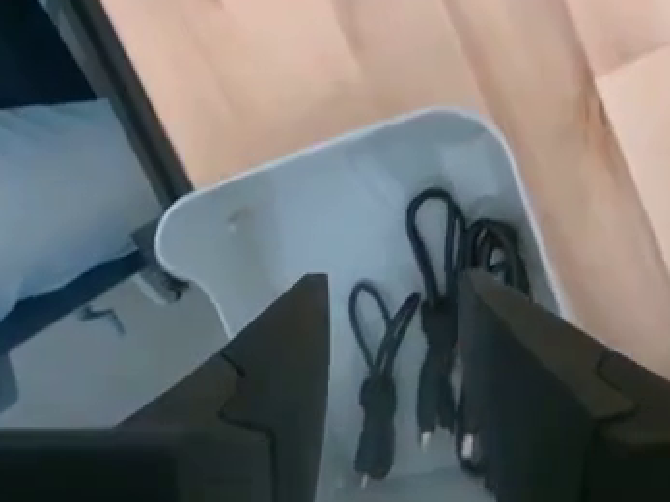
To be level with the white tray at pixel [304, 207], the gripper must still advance 0.193 meters.
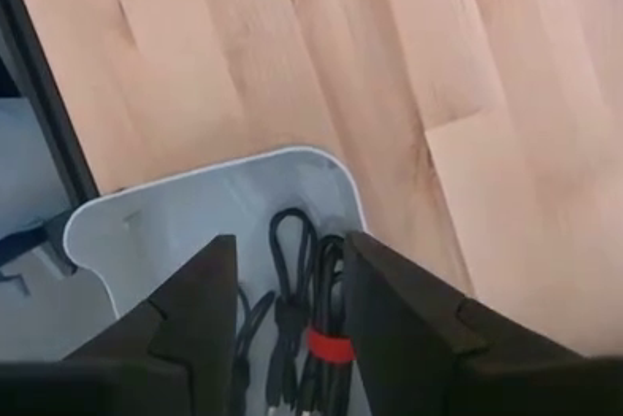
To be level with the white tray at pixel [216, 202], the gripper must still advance 0.187 meters.
